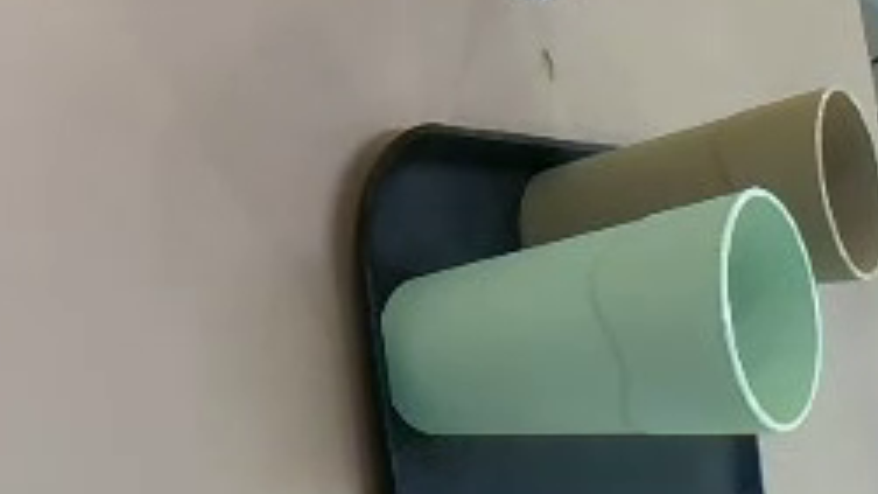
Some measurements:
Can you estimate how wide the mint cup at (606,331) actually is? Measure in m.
Approximately 0.075 m
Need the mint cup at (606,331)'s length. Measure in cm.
Approximately 17.2 cm
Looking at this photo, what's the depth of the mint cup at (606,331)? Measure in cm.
Approximately 43.5 cm
